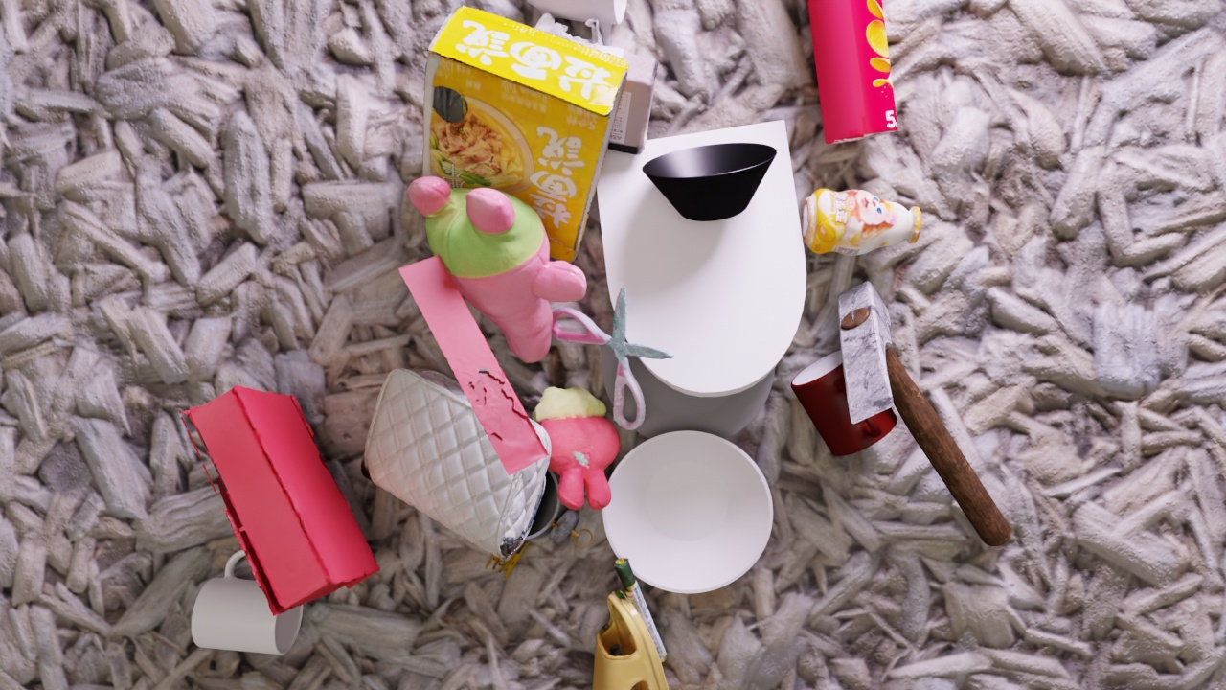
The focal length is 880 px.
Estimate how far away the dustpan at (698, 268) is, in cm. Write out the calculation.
Endpoints: (707, 130), (707, 396)
Actual span ≈ 26.5 cm
Span in the image = 396 − 130 = 266 px
Depth = focal length × actual span / span in the image = 880 × 26.5 / 266 = 87.7 cm
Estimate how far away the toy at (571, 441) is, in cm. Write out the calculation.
Endpoints: (564, 388), (600, 510)
Actual span ≈ 12.9 cm
Span in the image = √((600 − 564)² + (510 − 388)²) = 127 px
Depth = focal length × actual span / span in the image = 880 × 12.9 / 127 = 89.4 cm
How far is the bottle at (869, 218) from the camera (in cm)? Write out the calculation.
Endpoints: (802, 221), (921, 224)
Actual span ≈ 11.6 cm
Span in the image = √((921 − 802)² + (224 − 221)²) = 119 px
Depth = focal length × actual span / span in the image = 880 × 11.6 / 119 = 85.8 cm
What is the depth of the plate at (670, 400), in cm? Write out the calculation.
Endpoints: (601, 376), (767, 400)
Actual span ≈ 17.3 cm
Span in the image = √((767 − 601)² + (400 − 376)²) = 168 px
Depth = focal length × actual span / span in the image = 880 × 17.3 / 168 = 90.6 cm
